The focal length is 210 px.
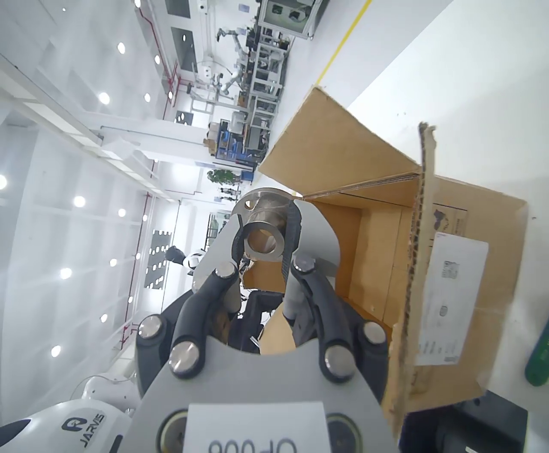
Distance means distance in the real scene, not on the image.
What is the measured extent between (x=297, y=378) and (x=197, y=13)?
7.282 m

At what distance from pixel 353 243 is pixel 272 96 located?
5304mm

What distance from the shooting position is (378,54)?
4.746 ft

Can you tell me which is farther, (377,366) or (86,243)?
(86,243)

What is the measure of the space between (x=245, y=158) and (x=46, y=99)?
12.270 feet

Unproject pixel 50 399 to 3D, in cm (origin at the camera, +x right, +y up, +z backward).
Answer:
(-393.6, -333.4, -340.1)

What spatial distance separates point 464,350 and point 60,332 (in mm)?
5759

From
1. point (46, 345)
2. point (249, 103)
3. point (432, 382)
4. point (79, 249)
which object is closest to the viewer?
point (432, 382)

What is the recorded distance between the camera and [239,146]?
17.354 ft

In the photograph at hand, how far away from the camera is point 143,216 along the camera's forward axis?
666.0 centimetres

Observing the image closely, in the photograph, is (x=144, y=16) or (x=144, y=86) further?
(x=144, y=86)

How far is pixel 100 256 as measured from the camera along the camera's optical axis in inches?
189.92

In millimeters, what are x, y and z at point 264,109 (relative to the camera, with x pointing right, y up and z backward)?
(39, 2804, -5114)

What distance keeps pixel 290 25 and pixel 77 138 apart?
13.191 feet

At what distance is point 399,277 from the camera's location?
1.190 ft

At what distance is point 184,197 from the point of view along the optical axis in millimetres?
7033

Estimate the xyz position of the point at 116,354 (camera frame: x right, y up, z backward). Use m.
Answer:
(-3.904, -3.562, -5.327)

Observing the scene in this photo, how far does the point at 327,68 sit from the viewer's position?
2.394m

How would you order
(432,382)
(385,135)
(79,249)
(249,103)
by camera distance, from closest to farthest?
(432,382) < (385,135) < (79,249) < (249,103)

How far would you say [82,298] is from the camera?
4337 mm

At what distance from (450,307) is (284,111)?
4952mm

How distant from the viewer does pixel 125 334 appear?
5817 millimetres

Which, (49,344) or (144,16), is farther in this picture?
(144,16)
